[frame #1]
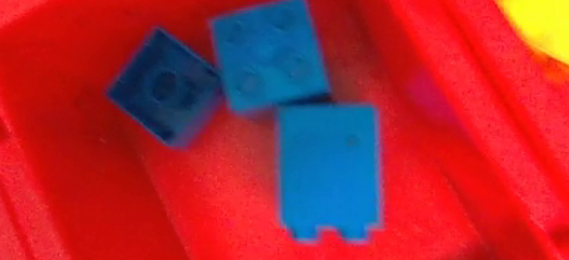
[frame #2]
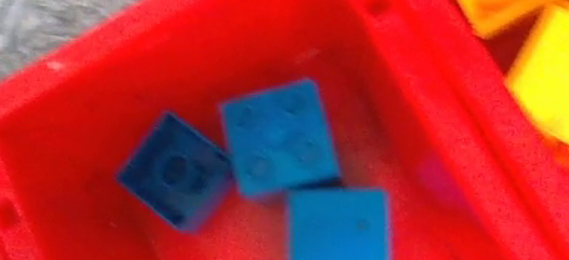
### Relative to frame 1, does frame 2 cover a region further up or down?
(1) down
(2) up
(2)

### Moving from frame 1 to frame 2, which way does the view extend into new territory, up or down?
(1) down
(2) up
(2)

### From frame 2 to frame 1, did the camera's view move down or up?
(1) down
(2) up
(1)

